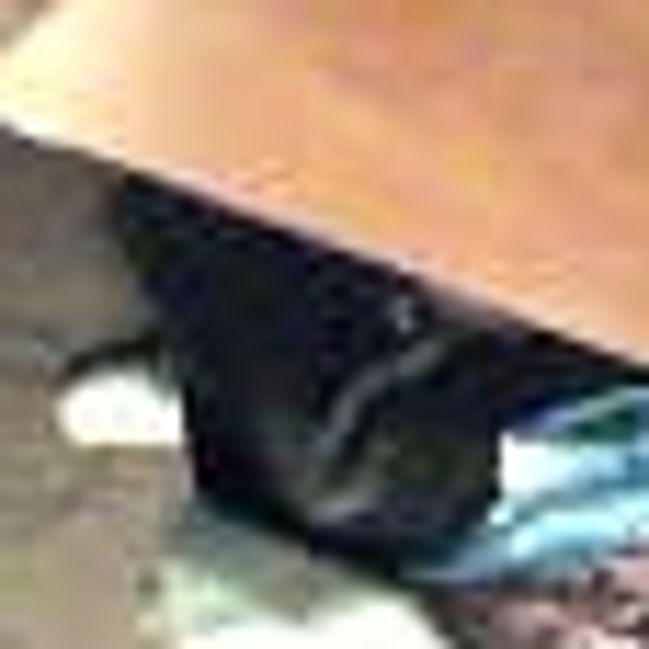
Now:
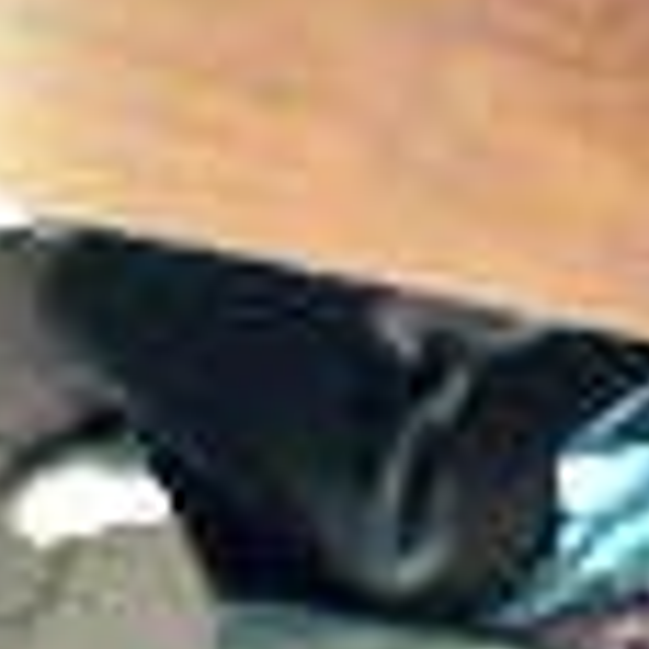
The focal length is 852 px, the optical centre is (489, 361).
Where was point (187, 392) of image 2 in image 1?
[195, 314]
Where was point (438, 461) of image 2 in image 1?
[384, 413]
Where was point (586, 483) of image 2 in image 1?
[527, 467]
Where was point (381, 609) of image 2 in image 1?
[309, 537]
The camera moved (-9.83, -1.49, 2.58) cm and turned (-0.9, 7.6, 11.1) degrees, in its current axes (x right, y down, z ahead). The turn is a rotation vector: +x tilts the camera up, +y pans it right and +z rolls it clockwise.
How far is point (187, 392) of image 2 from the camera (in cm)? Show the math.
Same point in image 1: (195, 314)
Lens distortion: too large to triangulate
Estimated depth ≈ 55.0 cm
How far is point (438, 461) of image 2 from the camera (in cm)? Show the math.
Same point in image 1: (384, 413)
Lens distortion: small
Without the rotation = (384, 413) rotated by (0.9, -7.6, -11.1) degrees = (279, 432)
Parallax in x = 279 − 438 = -159 px
Pixels from centre = 279 − 489 = -210 px
Depth = (focal length × move right − pixels from centre × move ahead) ÷ parallax = (852 × (-9.83) − (-210) × 2.58) ÷ (-159) = (-8375.16 − (-541.8)) ÷ (-159) = -7833.36 ÷ (-159) = 49.3 cm
